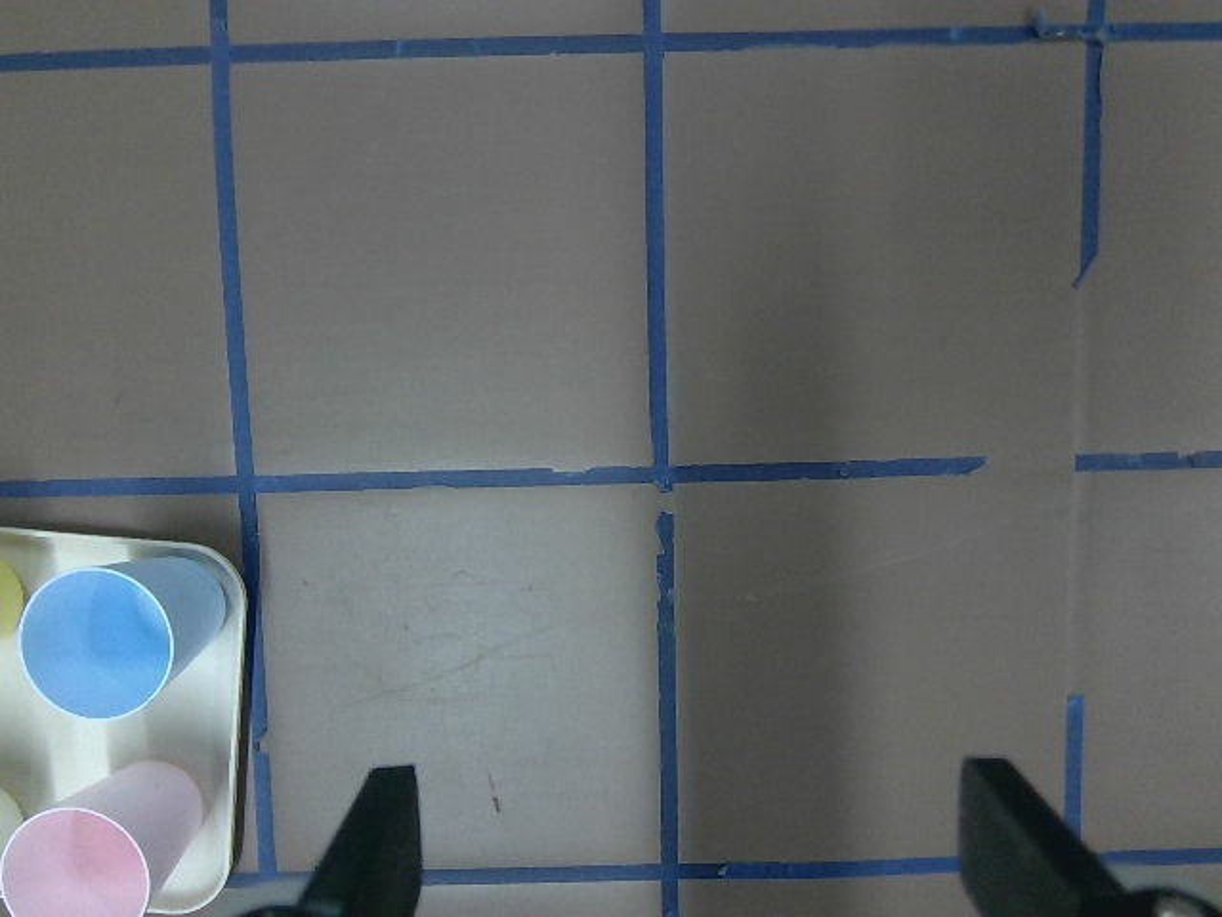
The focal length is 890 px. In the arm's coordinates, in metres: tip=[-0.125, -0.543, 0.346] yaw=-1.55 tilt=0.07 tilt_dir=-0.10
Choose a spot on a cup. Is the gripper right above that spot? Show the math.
Cup: at (111, 631)
Spot straight below the gripper: (638, 536)
Error right in the picture ≈ -0.291 m
Error up in the picture ≈ -0.043 m
Picture right, in the arm's axes = (cos(yaw), sin(yaw)) = (cos(-1.55), sin(-1.55)) = (0.021, -1.000)
Picture up, in the arm's axes = (-sin(yaw), cos(yaw)) = (1.000, 0.021)
Move = error right × picture right + error up × picture up = -0.291 × (0.021, -1.000) + (-0.043) × (1.000, 0.021) = (-0.049, 0.290) m
New position = tip + move = (-0.125, -0.543) + (-0.049, 0.290) = (-0.174, -0.253) m
Length of the move = √((-0.049)² + 0.290²) = 0.294 m
Lined up (within 0.02 m)? 0.294 ≥ 0.02, so no
